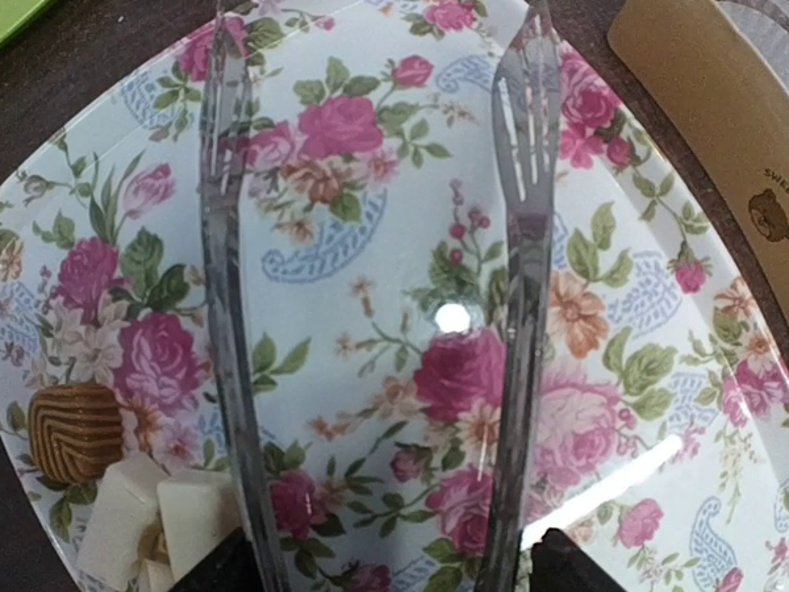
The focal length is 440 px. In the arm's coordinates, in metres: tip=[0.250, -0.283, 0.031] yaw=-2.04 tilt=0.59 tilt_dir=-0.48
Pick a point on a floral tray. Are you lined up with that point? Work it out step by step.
Floral tray: pixel (666, 387)
Where the gripper would land: (396, 535)
Offset right in the image ≈ 0.079 m
Offset up in the image ≈ 0.038 m
Image right, in the arm's axes = (cos(yaw), sin(yaw)) = (cos(-2.04), sin(-2.04)) = (-0.452, -0.892)
Image up, in the arm's axes = (-sin(yaw), cos(yaw)) = (0.892, -0.452)
Move = offset right × image right + offset up × image up = 0.079 × (-0.452, -0.892) + 0.038 × (0.892, -0.452) = (-0.002, -0.088) m
Goal = tip + move = (0.250, -0.283) + (-0.002, -0.088) = (0.248, -0.371) m
Length of the move = √((-0.002)² + (-0.088)²) = 0.088 m
Lined up (within 0.02 m)? 0.088 ≥ 0.02, so no
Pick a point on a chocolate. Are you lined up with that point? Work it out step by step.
Chocolate: pixel (75, 429)
Where the gripper would land: (396, 535)
Offset right in the image ≈ -0.086 m
Offset up in the image ≈ 0.025 m
Image right, in the arm's axes = (cos(yaw), sin(yaw)) = (cos(-2.04), sin(-2.04)) = (-0.452, -0.892)
Image up, in the arm's axes = (-sin(yaw), cos(yaw)) = (0.892, -0.452)
Move = offset right × image right + offset up × image up = -0.086 × (-0.452, -0.892) + 0.025 × (0.892, -0.452) = (0.061, 0.065) m
Goal = tip + move = (0.250, -0.283) + (0.061, 0.065) = (0.311, -0.218) m
Length of the move = √(0.061² + 0.065²) = 0.089 m
Lined up (within 0.02 m)? 0.089 ≥ 0.02, so no
